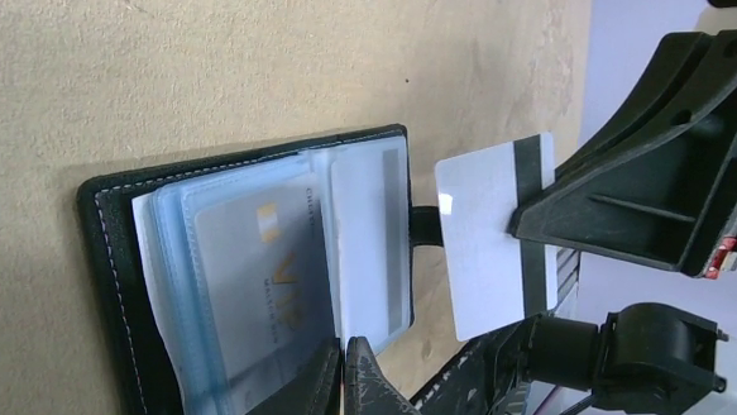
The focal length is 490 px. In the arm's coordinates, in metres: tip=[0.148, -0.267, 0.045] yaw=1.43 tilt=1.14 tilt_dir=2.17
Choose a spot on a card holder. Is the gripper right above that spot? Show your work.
Card holder: pixel (144, 371)
Going straight down, the gripper lands at: (283, 334)
Error right in the picture ≈ -0.046 m
Error up in the picture ≈ 0.002 m
Picture right, in the arm's axes = (cos(yaw), sin(yaw)) = (cos(1.43), sin(1.43)) = (0.140, 0.990)
Picture up, in the arm's axes = (-sin(yaw), cos(yaw)) = (-0.990, 0.140)
Move = error right · picture right + error up · picture up = -0.046 · (0.140, 0.990) + 0.002 · (-0.990, 0.140) = (-0.008, -0.045) m
Target = tip + move = (0.148, -0.267) + (-0.008, -0.045) = (0.140, -0.312) m
Length of the move = √((-0.008)² + (-0.045)²) = 0.046 m
Lined up (within 0.02 m)? 0.046 ≥ 0.02, so no
